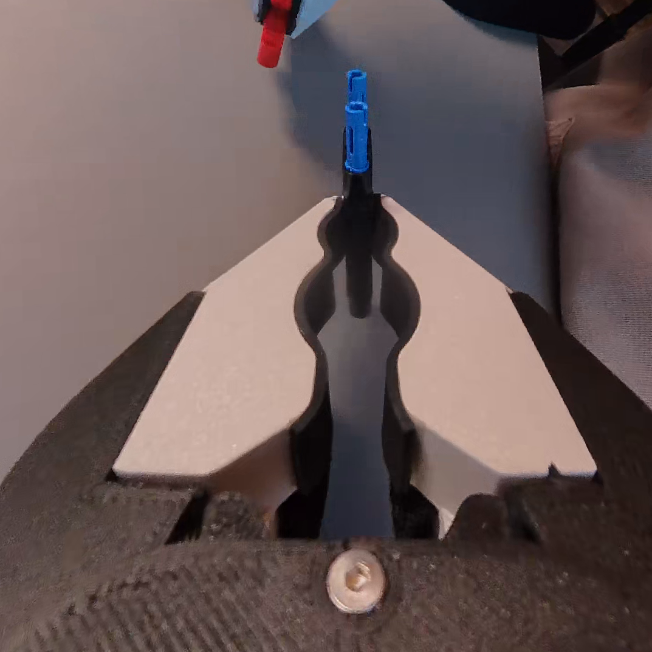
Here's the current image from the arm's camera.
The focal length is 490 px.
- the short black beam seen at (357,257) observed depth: 13.3 centimetres
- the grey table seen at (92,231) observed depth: 14.1 centimetres
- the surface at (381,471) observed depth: 17.1 centimetres
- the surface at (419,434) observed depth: 7.2 centimetres
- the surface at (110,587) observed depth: 5.6 centimetres
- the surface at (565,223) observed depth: 23.7 centimetres
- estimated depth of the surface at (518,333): 8.6 centimetres
